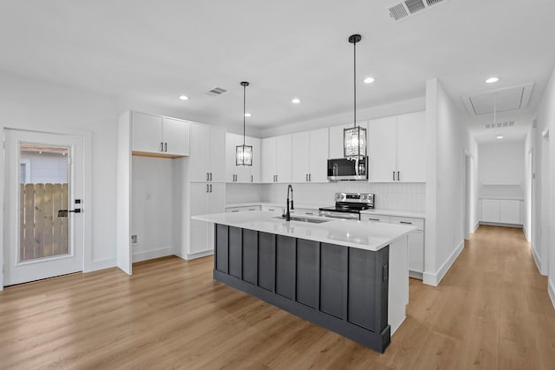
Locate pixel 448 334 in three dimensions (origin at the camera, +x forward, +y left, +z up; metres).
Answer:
(2.54, -1.56, -1.36)

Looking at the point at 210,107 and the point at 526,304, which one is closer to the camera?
the point at 526,304

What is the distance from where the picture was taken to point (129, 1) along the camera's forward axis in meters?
2.15

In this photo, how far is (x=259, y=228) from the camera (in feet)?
9.23

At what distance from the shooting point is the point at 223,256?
385cm

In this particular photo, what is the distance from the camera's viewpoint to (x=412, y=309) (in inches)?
119

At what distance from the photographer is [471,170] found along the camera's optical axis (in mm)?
7363

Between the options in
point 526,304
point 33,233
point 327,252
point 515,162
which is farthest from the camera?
point 515,162

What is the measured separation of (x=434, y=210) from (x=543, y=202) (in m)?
1.62

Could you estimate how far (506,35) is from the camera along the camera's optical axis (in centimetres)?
259

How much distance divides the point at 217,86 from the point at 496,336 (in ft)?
14.1

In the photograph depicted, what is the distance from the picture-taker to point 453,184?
15.8 feet

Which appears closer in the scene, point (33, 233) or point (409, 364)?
point (409, 364)

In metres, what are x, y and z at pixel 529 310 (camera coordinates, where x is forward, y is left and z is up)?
(3.04, -2.73, -1.36)

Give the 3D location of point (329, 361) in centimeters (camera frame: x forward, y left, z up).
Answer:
(216, -40, -136)

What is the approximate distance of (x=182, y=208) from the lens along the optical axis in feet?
16.6

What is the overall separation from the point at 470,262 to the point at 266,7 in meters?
5.10

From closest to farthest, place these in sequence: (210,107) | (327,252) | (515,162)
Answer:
1. (327,252)
2. (210,107)
3. (515,162)

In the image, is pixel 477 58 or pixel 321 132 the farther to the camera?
pixel 321 132

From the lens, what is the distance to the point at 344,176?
16.5 feet

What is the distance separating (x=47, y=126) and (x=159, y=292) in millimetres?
2805

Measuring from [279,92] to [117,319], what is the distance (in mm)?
3580

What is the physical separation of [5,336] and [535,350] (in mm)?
4574
